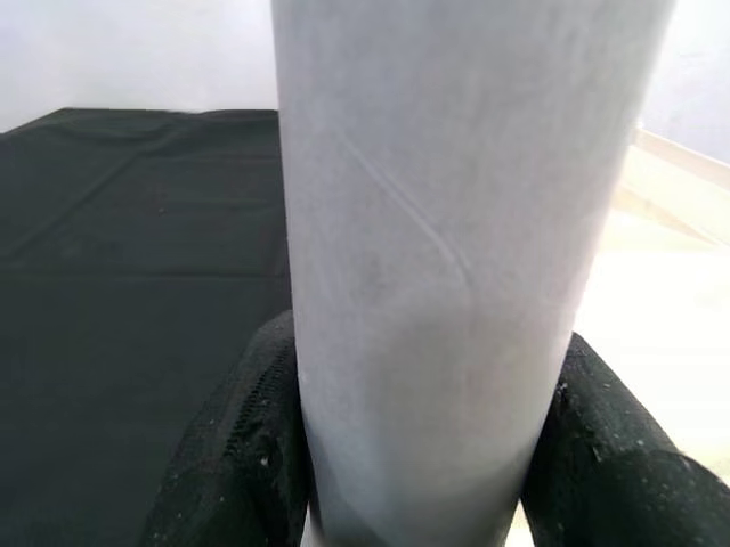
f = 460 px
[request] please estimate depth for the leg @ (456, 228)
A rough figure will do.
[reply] About 5 centimetres.
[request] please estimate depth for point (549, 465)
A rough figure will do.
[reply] About 7 centimetres.
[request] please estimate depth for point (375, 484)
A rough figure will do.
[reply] About 6 centimetres.
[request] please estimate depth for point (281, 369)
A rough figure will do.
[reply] About 7 centimetres.
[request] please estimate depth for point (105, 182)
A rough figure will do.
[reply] About 51 centimetres.
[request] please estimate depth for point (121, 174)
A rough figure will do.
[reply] About 53 centimetres.
